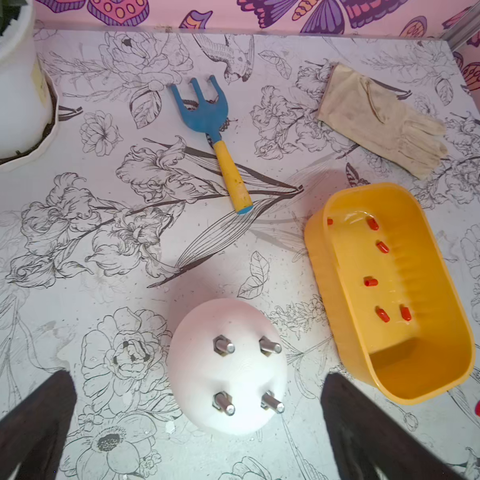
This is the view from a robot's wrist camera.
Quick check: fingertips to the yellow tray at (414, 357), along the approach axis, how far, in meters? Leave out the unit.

0.201

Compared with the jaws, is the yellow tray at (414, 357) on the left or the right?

right

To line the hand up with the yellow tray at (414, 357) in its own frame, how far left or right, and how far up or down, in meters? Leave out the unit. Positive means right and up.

(0.300, -0.224)

